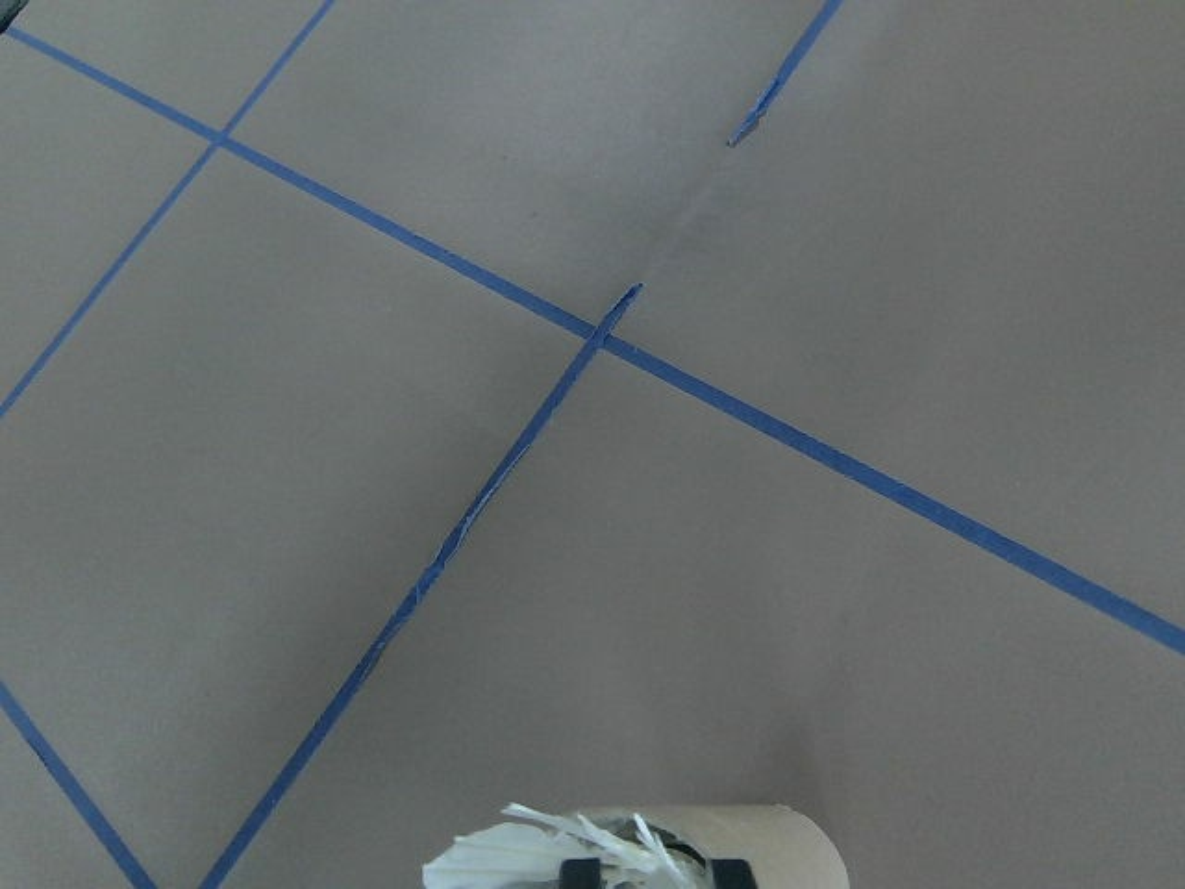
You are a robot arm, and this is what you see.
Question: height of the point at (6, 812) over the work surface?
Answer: Approx. 0 centimetres

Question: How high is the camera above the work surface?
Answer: Approx. 42 centimetres

